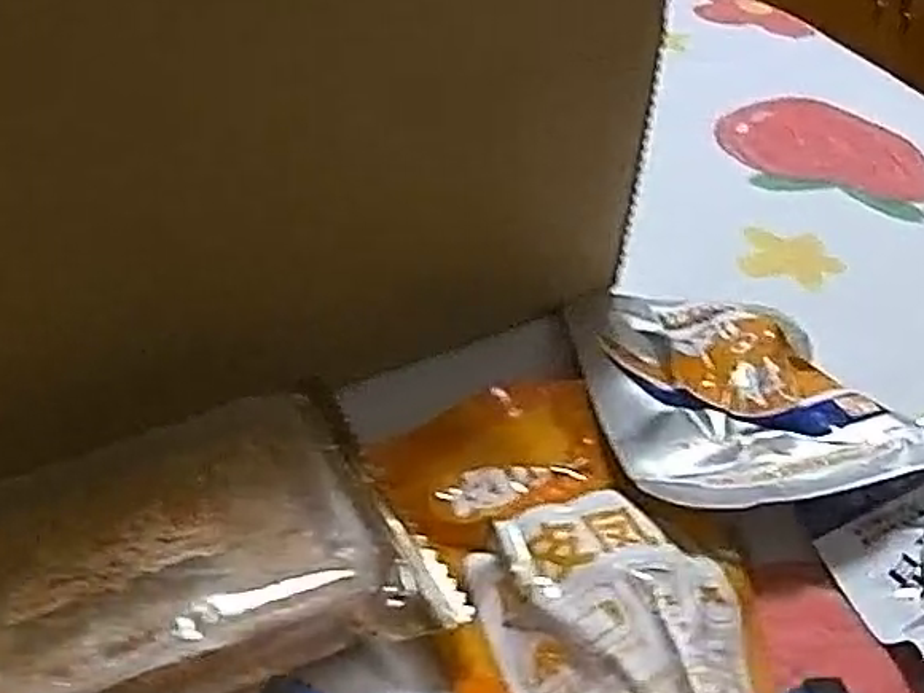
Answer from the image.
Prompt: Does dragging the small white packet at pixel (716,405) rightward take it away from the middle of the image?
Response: Yes.

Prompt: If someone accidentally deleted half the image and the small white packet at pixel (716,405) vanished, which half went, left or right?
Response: Right.

